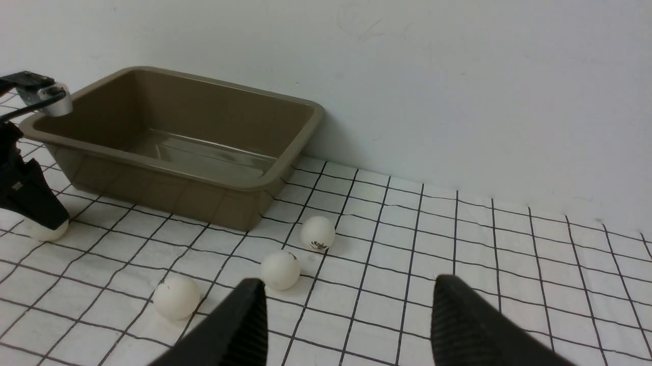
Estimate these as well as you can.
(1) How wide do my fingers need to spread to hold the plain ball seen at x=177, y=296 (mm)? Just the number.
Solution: 40
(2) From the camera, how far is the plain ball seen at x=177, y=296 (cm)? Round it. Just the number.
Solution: 42
